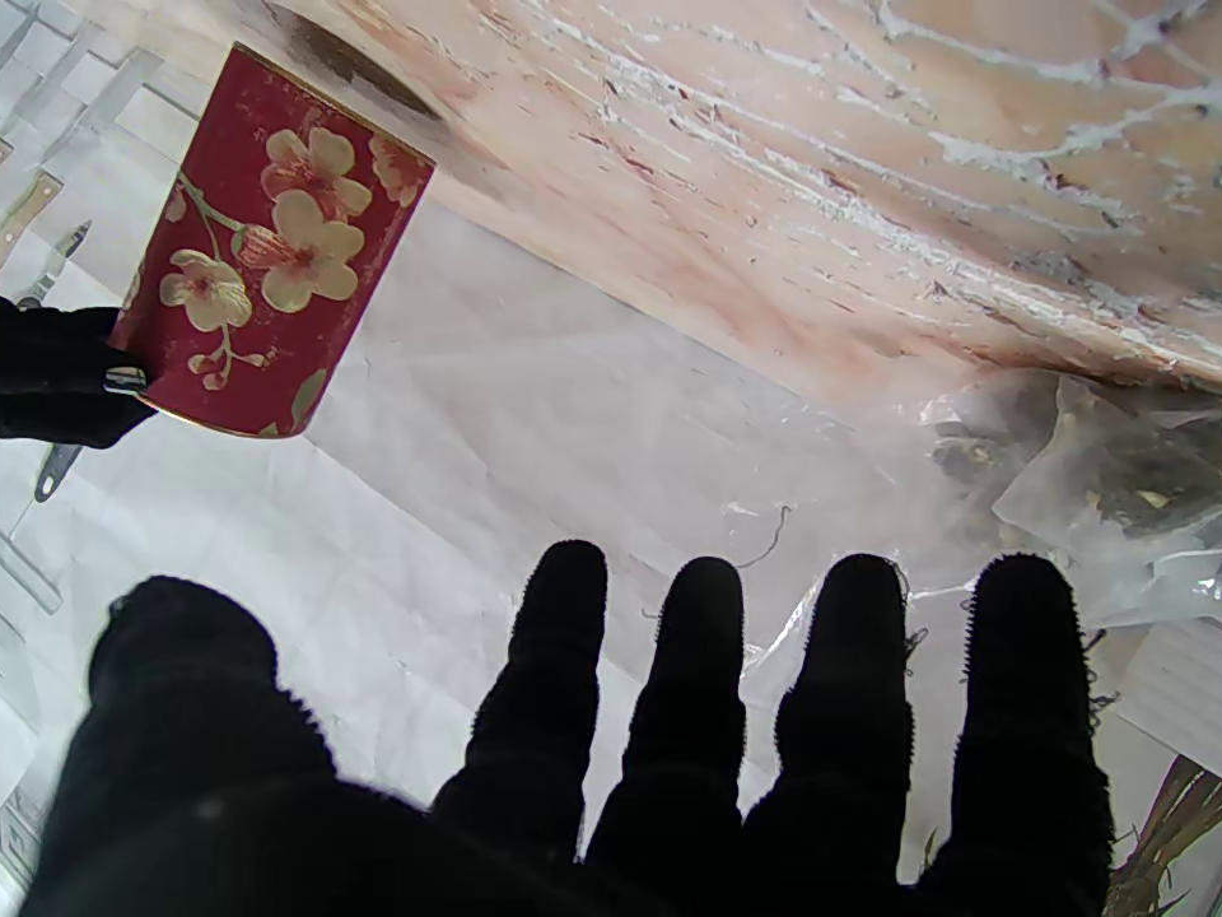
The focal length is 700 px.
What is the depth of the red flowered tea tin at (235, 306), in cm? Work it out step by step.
Actual size ≈ 16.8 cm
Endpoints: (180, 417), (335, 105)
Size in the image = √((335 − 180)² + (417 − 105)²) = 348 px
Depth = focal length × actual size / size in the image = 700 × 16.8 / 348 = 33.8 cm
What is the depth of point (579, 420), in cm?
55.6
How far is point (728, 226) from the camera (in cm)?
27.4
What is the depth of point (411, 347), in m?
0.59
